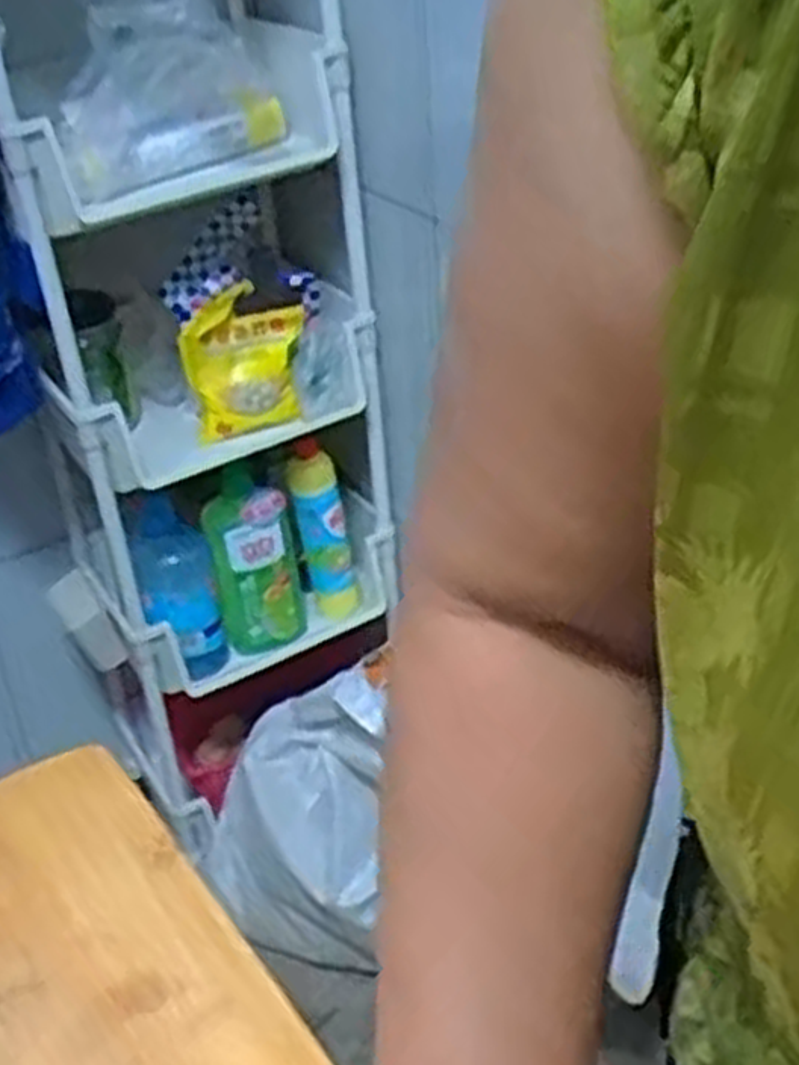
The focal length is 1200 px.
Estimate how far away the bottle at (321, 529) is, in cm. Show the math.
Endpoints: (301, 438), (343, 619)
Physical span ≈ 21.7 cm
Span in pixels = √((343 - 301)² + (619 - 438)²) = 186 px
Distance from the camera = focal length × physical span / span in pixels = 1200 × 21.7 / 186 = 140.0 cm
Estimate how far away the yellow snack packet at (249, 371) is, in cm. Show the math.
Endpoints: (241, 282), (241, 436)
Physical span ≈ 16.5 cm
Span in pixels = 436 - 282 = 154 px
Distance from the camera = focal length × physical span / span in pixels = 1200 × 16.5 / 154 = 128.6 cm
